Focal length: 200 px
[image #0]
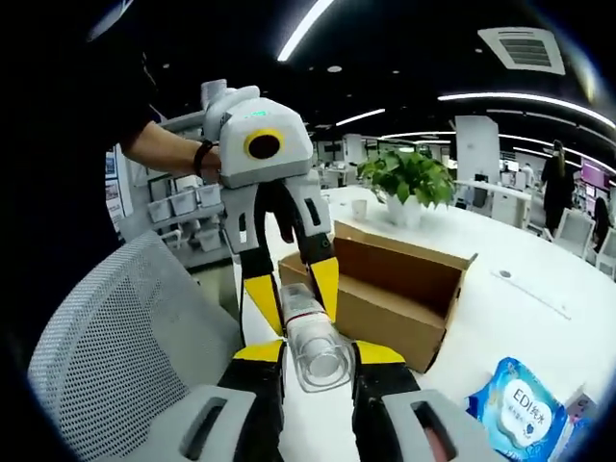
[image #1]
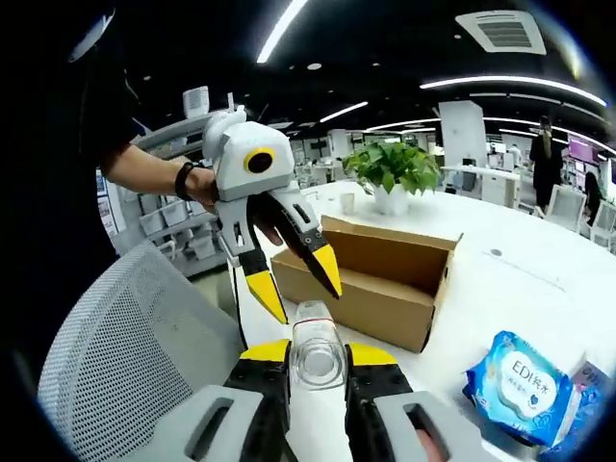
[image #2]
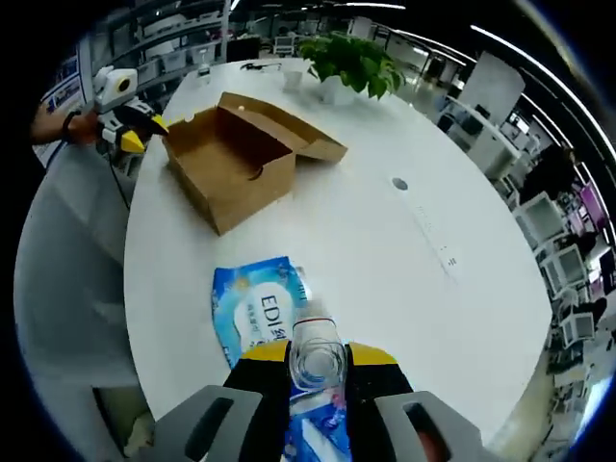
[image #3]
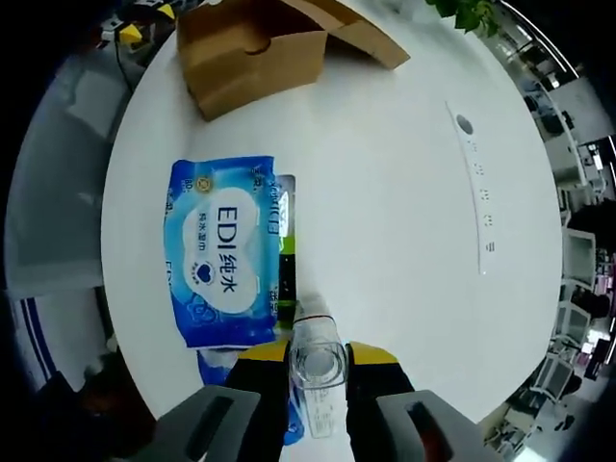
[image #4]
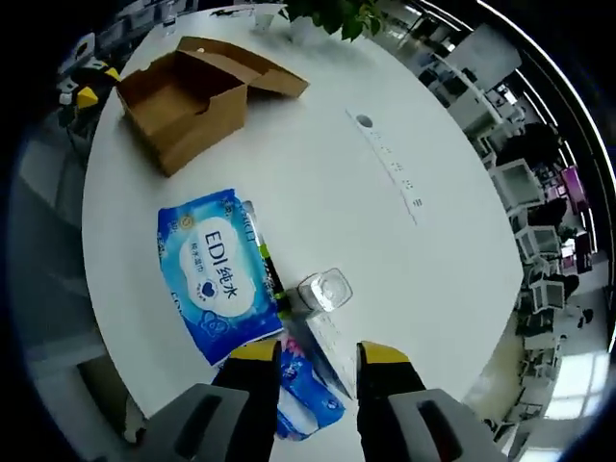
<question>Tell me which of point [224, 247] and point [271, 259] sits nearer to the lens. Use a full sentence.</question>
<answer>Between point [224, 247] and point [271, 259], the one closer to the camera is point [224, 247].</answer>
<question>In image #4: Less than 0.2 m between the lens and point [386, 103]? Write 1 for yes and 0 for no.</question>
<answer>0</answer>
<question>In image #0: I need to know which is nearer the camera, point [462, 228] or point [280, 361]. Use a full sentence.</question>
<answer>Measured from the camera, the closer of point [462, 228] and point [280, 361] is point [280, 361].</answer>
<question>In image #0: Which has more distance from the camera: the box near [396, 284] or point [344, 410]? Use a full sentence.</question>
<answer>Ranking point [344, 410] and the box near [396, 284] by depth, the farther comes out as the box near [396, 284].</answer>
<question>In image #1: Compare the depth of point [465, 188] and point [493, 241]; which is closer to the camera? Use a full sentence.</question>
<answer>Measured from the camera, the closer of point [465, 188] and point [493, 241] is point [493, 241].</answer>
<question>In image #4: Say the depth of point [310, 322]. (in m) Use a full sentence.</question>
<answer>Relative to the camera, point [310, 322] sits at a depth of 0.187 m.</answer>
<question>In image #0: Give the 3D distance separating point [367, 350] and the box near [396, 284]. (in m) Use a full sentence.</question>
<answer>Between point [367, 350] and the box near [396, 284], the distance is 0.316 m.</answer>
